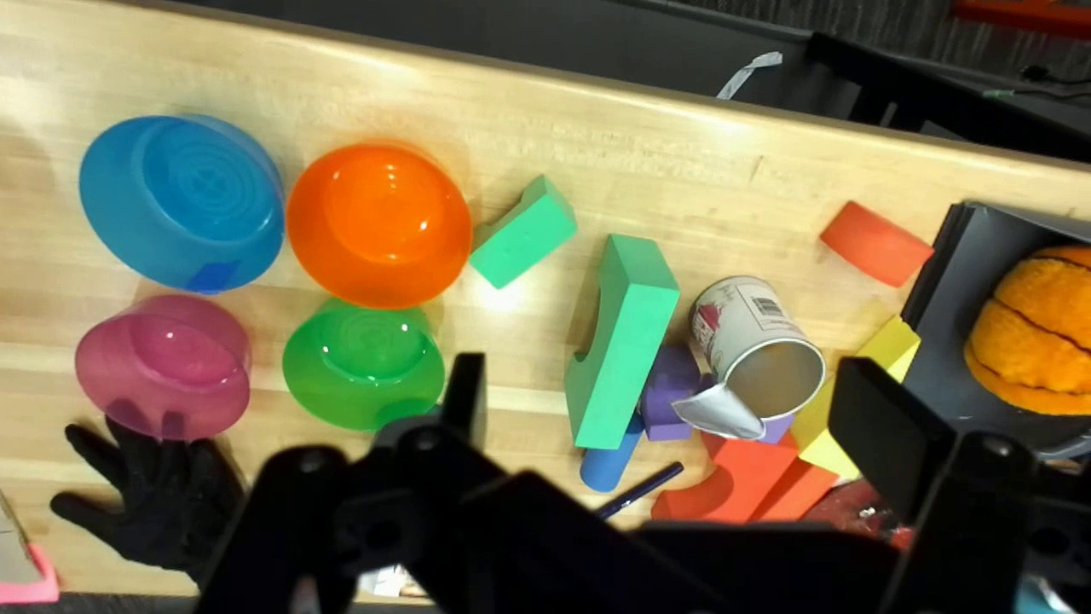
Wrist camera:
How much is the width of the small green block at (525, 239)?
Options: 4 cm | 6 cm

4 cm

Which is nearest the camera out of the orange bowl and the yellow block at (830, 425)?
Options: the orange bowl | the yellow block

the yellow block

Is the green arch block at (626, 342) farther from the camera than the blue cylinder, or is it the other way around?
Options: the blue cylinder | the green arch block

the blue cylinder

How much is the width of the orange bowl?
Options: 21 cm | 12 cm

12 cm

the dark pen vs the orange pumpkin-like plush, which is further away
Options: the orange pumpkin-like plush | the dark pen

the dark pen

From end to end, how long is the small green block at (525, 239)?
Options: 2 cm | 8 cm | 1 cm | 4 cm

8 cm

